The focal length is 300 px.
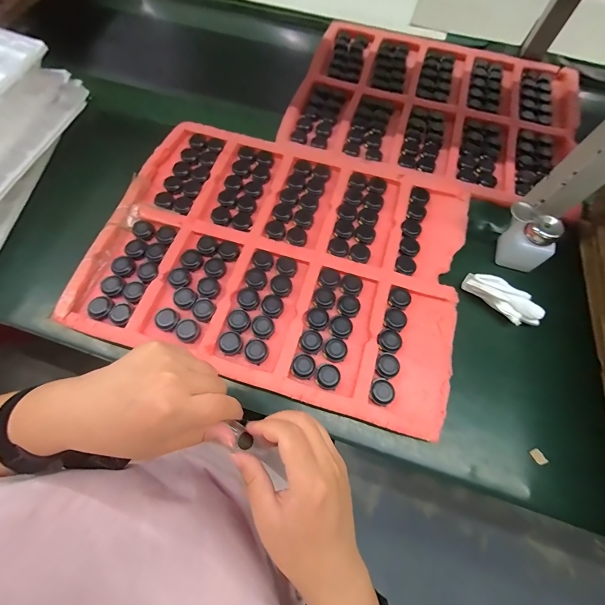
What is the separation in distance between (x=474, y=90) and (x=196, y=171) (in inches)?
21.27

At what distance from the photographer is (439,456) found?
34.9 centimetres

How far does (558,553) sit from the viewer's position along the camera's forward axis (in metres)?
0.877

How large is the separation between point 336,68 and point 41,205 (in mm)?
590

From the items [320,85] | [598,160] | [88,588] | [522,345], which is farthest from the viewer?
[320,85]

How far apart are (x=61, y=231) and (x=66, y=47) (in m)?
0.531

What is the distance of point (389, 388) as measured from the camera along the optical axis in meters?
0.355

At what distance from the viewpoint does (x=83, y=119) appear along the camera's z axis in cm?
55.4

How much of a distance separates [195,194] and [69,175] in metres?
0.247

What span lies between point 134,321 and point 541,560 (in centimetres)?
128.5

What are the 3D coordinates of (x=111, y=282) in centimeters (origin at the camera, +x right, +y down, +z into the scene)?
(-25.7, -2.7, 40.3)

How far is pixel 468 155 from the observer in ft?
1.682

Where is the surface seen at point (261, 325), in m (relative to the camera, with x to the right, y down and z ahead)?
(-0.052, 0.030, 0.383)

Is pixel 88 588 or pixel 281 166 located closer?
pixel 88 588

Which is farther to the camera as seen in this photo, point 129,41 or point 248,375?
point 129,41

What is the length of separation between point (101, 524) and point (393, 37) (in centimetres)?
88.2

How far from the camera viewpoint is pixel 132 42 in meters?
0.612

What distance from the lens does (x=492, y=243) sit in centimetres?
46.5

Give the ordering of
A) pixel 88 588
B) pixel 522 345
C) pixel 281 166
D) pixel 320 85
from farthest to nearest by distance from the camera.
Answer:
pixel 320 85, pixel 281 166, pixel 522 345, pixel 88 588

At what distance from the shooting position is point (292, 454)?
0.725ft

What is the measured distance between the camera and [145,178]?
0.470m

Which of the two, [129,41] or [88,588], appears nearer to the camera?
[88,588]

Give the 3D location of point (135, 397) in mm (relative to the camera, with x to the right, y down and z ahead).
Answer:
(-115, 66, 207)
